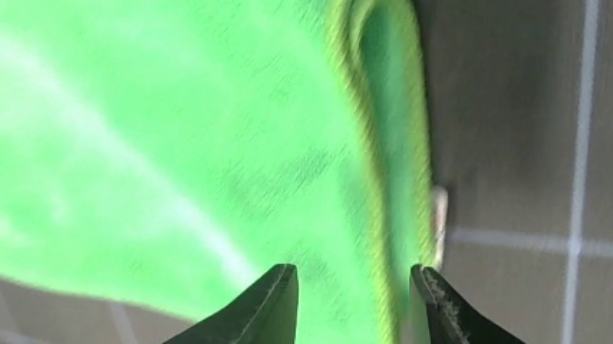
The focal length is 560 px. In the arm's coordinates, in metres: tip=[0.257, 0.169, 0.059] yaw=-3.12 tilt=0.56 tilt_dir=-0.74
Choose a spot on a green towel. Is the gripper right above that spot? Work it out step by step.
Green towel: at (144, 126)
Where the gripper would land: (381, 238)
Gap right in the image ≈ -0.088 m
Gap up in the image ≈ 0.021 m
Image right, in the arm's axes = (cos(yaw), sin(yaw)) = (cos(-3.12), sin(-3.12)) = (-1.000, -0.022)
Image up, in the arm's axes = (-sin(yaw), cos(yaw)) = (0.022, -1.000)
Move = gap right · image right + gap up · image up = -0.088 · (-1.000, -0.022) + 0.021 · (0.022, -1.000) = (0.088, -0.019) m
Goal = tip + move = (0.257, 0.169) + (0.088, -0.019) = (0.345, 0.150) m
Length of the move = √(0.088² + (-0.019)²) = 0.090 m
Lined up (within 0.02 m)? 0.090 ≥ 0.02, so no
